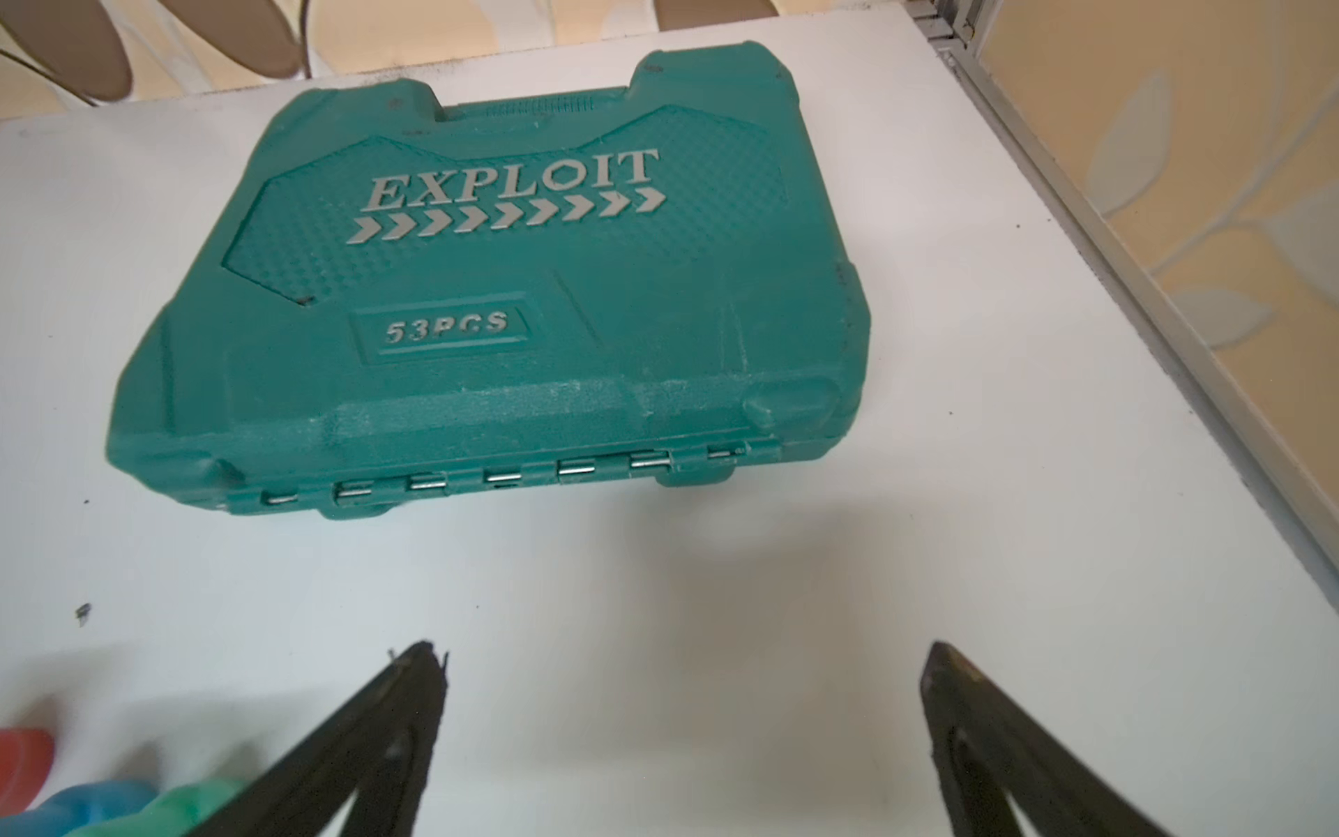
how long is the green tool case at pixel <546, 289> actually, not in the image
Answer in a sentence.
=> I'd put the green tool case at pixel <546, 289> at 0.246 metres.
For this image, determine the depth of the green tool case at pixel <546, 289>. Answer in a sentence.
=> It's 0.163 metres away.
